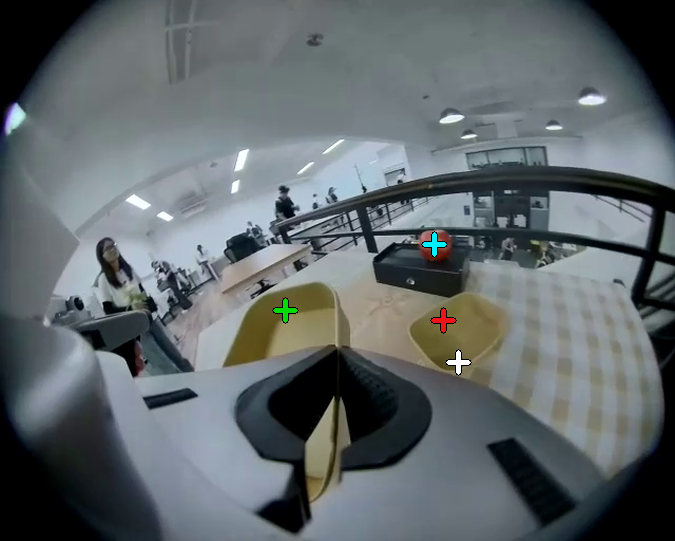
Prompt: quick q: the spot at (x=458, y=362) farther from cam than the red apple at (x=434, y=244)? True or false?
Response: False

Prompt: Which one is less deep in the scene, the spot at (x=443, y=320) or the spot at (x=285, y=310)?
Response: Weighing the spot at (x=443, y=320) against the spot at (x=285, y=310) for camera distance, the nearer is the spot at (x=285, y=310).

